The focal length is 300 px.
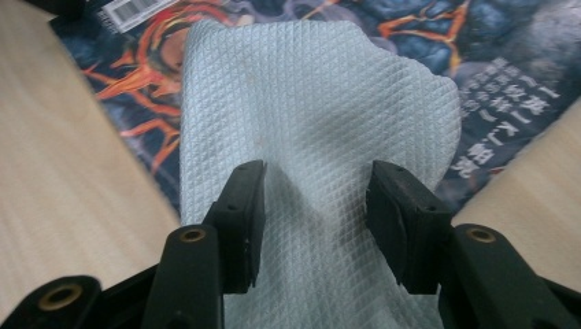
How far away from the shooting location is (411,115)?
94 mm

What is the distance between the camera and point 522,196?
0.402 feet

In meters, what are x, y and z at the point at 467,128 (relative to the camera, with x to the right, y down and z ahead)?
(0.073, -0.015, 0.121)

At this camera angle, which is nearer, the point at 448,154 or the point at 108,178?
the point at 448,154

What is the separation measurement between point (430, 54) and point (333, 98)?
7.1 centimetres

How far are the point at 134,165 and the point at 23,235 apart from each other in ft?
0.165

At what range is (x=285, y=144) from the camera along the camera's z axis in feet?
0.310

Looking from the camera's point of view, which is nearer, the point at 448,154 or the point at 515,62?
the point at 448,154

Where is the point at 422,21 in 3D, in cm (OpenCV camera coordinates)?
(6.3, -6.8, 14.1)

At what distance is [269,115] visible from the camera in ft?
0.318

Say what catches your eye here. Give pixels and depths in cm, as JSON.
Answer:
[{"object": "cover", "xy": [480, 41], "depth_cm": 13.6}, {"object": "cloth", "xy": [308, 103], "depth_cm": 9.4}]

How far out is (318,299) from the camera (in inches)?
3.34

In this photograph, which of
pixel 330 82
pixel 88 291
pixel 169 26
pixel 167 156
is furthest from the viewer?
pixel 169 26

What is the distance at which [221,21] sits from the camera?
0.141 meters

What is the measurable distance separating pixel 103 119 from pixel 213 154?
74 mm

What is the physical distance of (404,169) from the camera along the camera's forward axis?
0.085 m

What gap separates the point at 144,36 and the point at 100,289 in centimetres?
12.5

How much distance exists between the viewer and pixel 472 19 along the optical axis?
14.1 cm
